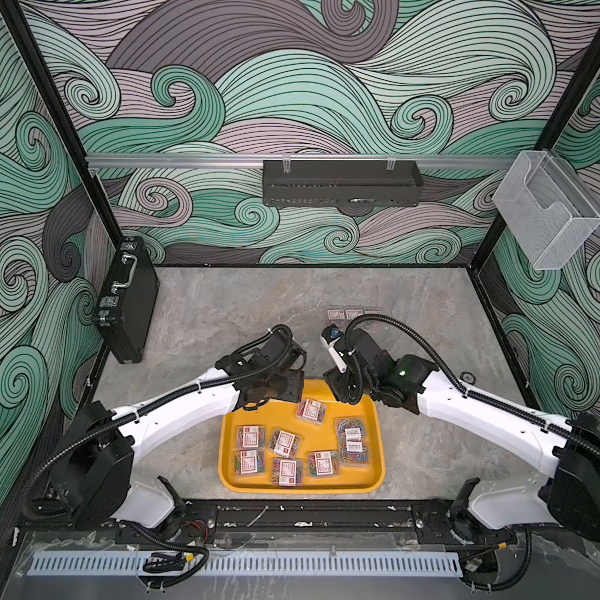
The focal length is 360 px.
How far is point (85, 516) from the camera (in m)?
0.417
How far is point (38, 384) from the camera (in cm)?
82.7
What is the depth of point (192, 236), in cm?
118.6
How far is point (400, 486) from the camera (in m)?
0.800
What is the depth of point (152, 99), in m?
0.867
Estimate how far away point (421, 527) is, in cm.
74.1
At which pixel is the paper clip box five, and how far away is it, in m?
(283, 443), 0.830 m
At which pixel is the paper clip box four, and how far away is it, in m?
(249, 438), 0.840 m
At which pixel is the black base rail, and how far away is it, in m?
(207, 524), 0.741 m
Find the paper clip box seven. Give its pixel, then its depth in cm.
(286, 472), 78.8 cm
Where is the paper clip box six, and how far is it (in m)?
(246, 461), 0.807 m
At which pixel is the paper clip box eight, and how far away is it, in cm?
(324, 463), 80.4 cm
